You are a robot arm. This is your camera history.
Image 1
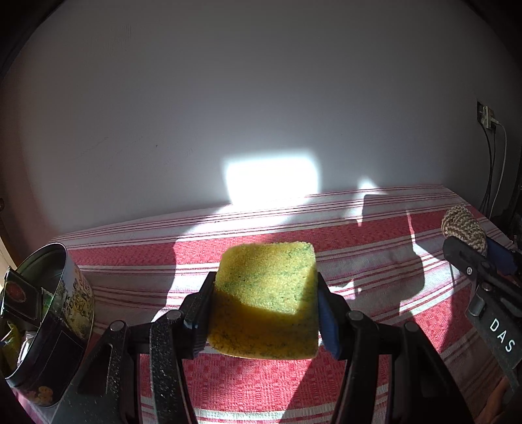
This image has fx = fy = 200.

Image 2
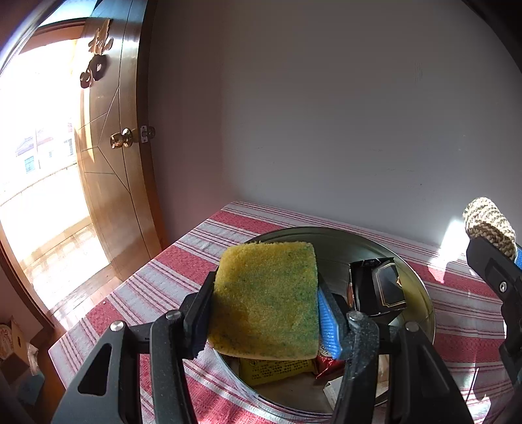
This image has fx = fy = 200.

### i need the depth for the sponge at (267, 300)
The camera's distance to the sponge at (267, 300) comes out to 96 millimetres.

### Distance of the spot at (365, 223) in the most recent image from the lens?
The depth at the spot at (365, 223) in the most recent image is 457 millimetres.

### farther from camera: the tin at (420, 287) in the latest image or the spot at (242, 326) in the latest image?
Comparing the tin at (420, 287) in the latest image with the spot at (242, 326) in the latest image, the object at greater depth is the tin at (420, 287) in the latest image.

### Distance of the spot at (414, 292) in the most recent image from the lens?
The distance between the lens and the spot at (414, 292) in the most recent image is 200 millimetres.

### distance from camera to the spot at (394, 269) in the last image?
Relative to the camera, the spot at (394, 269) in the last image sits at a depth of 159 millimetres.

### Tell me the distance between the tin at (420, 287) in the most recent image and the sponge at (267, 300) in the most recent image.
Measured in 3D, the distance from the tin at (420, 287) in the most recent image to the sponge at (267, 300) in the most recent image is 225 millimetres.

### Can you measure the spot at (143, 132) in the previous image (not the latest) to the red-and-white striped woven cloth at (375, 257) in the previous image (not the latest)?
In the real scene, the spot at (143, 132) in the previous image (not the latest) and the red-and-white striped woven cloth at (375, 257) in the previous image (not the latest) are separated by 422 millimetres, point to point.

